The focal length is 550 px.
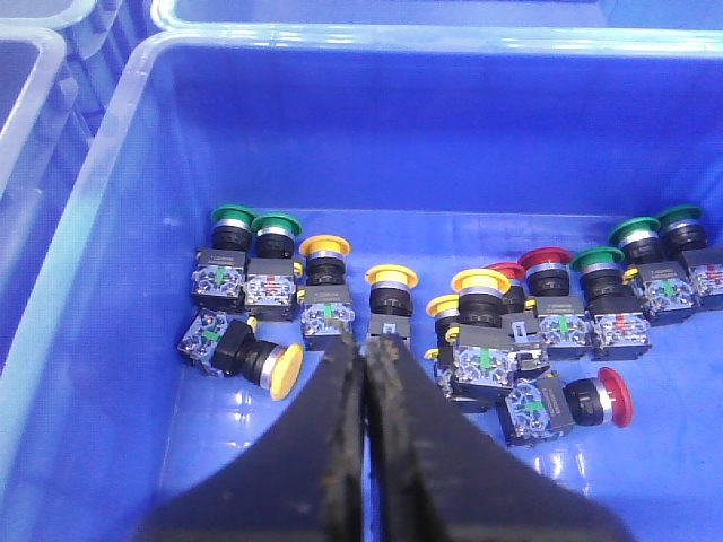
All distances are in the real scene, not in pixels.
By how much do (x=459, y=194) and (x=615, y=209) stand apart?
0.131m

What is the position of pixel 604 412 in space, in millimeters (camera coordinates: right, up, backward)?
(150, -103, -346)

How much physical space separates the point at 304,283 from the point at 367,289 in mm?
48

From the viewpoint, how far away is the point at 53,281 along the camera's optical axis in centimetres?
23.8

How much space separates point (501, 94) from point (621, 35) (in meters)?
0.079

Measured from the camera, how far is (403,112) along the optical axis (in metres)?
0.372

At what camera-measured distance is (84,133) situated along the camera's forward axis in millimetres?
356

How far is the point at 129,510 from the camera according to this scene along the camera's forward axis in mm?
299

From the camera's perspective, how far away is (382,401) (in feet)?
0.295

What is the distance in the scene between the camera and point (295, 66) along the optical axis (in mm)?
344

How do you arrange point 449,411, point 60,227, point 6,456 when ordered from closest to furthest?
point 449,411 < point 6,456 < point 60,227

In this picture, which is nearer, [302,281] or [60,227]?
[60,227]

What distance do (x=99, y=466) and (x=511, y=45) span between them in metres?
0.320

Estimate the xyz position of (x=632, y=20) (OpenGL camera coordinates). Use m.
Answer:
(0.272, 0.227, -0.563)

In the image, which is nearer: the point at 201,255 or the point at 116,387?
the point at 116,387

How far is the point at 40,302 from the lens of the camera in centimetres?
23.2

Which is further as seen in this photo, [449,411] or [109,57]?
[109,57]

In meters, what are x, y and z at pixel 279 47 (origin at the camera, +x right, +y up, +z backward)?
(-0.050, 0.119, -0.335)

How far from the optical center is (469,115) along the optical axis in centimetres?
37.5

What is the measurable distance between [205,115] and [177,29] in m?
0.056

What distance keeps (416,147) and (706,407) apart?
264mm

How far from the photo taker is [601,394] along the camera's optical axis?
348mm

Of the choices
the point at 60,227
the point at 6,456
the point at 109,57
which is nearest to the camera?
the point at 6,456
